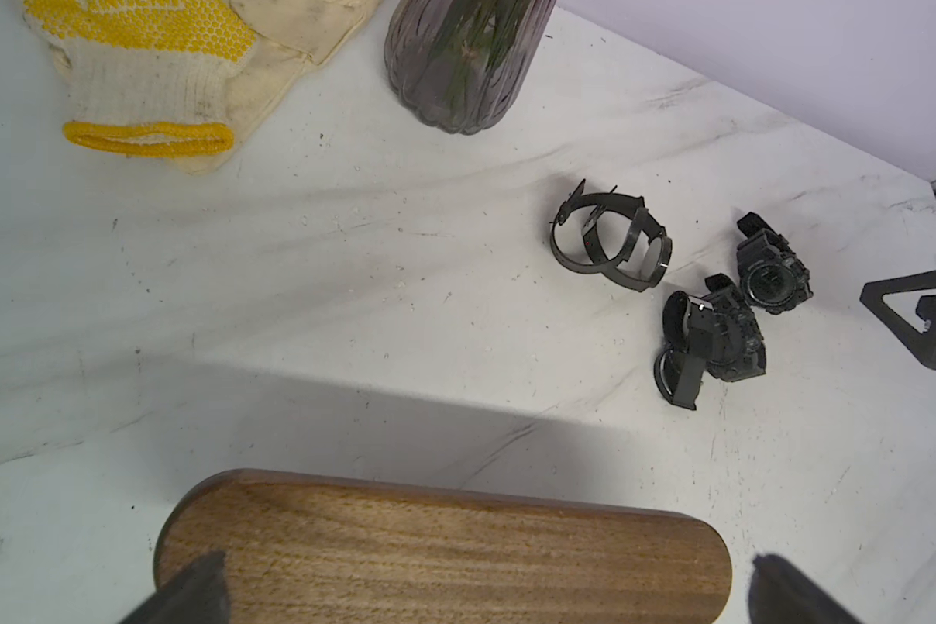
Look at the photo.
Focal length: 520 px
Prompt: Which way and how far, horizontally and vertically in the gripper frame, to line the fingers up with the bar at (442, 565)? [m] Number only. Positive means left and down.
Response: (0.020, 0.095)

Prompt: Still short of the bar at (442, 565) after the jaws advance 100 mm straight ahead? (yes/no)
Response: No.

